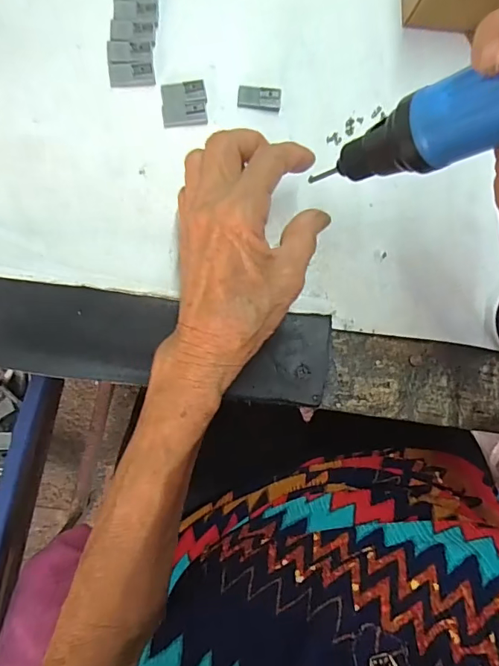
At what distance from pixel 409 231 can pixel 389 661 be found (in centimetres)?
23.8

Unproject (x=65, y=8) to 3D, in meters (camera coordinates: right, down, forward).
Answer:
(-0.115, -0.203, 0.289)

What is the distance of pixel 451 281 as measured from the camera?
0.983 feet

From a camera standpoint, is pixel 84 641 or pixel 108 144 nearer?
pixel 84 641

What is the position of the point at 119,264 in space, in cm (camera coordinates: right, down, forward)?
(-7.7, -4.0, 27.4)

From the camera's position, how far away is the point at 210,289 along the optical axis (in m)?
0.225

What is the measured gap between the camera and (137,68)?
29.2 cm

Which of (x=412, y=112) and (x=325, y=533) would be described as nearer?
(x=412, y=112)

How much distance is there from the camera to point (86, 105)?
28.8 centimetres

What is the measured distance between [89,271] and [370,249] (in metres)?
0.175

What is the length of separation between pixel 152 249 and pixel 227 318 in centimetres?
8.6

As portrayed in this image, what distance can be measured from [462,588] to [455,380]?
0.128 meters

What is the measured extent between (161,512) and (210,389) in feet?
0.223

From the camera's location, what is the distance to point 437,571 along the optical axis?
0.239 m

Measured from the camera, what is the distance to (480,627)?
0.207m

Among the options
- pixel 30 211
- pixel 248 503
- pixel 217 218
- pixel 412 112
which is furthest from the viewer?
pixel 248 503

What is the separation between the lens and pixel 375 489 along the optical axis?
1.086 ft

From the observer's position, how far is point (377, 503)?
0.318 metres

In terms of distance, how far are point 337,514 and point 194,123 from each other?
271 mm

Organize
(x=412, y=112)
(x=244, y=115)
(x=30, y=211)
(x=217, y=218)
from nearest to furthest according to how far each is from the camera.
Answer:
1. (x=412, y=112)
2. (x=217, y=218)
3. (x=30, y=211)
4. (x=244, y=115)

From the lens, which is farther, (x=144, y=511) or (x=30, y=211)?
(x=30, y=211)

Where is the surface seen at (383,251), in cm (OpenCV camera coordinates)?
(8.7, -5.3, 30.0)

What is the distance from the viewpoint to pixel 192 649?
0.737ft
